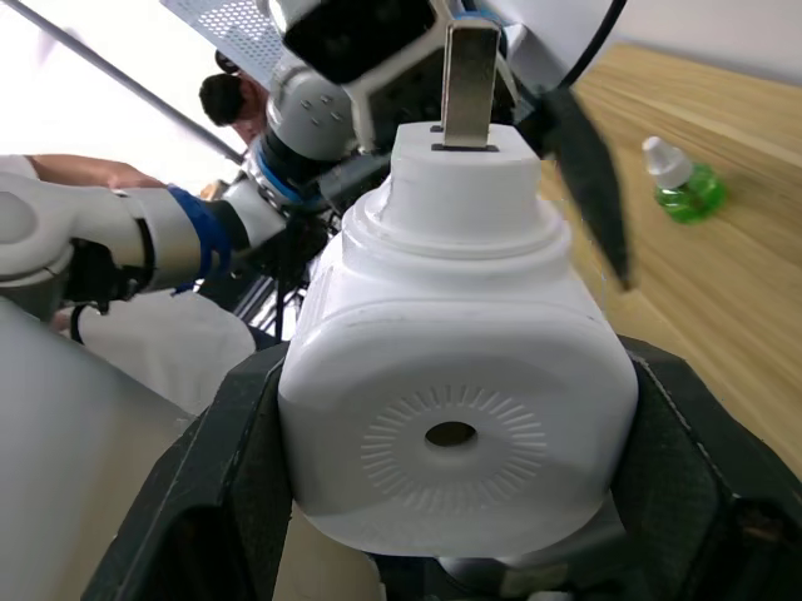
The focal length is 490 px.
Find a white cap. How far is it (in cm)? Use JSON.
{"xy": [669, 165], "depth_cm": 36.9}
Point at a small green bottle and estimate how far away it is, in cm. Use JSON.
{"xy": [689, 193], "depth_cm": 37.6}
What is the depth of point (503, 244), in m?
0.072
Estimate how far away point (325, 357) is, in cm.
6.9
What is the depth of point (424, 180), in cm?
7.1
